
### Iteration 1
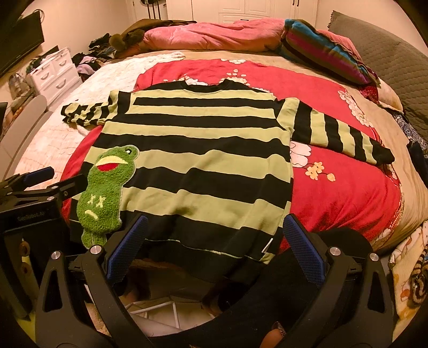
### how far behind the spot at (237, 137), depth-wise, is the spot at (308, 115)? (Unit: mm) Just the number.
64

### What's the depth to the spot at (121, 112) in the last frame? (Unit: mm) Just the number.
387


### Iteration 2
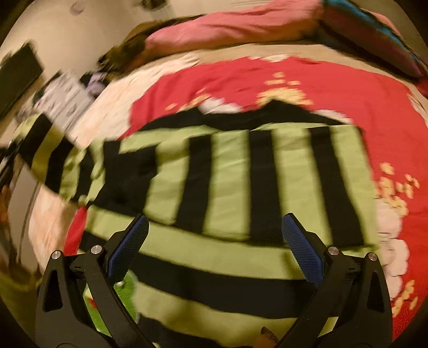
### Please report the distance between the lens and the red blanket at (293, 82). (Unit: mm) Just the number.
281

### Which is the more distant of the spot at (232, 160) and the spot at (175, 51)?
spot at (175, 51)

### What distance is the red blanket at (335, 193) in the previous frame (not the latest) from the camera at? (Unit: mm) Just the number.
225

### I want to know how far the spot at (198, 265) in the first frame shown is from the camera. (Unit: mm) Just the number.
202

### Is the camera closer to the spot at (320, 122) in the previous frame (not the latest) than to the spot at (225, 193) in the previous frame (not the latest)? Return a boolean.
false

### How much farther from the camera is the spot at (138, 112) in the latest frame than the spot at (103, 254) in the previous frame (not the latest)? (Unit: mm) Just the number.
270

